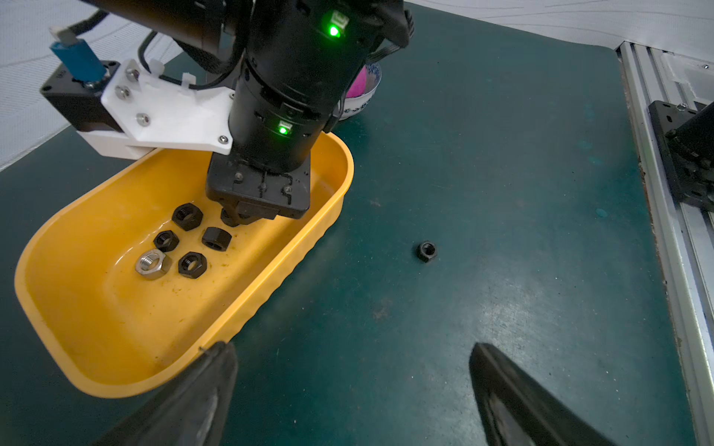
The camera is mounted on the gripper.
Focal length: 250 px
(1) Left/right offset of the nut @ (187, 217) with respect to the end effector (mm)? Roughly is fine. Use signs: + is right.
Solution: -175
(2) how far is the nut @ (187, 217) in front of gripper along the direction its pointing
(Unit: mm) Roughly is fine.
Solution: 173
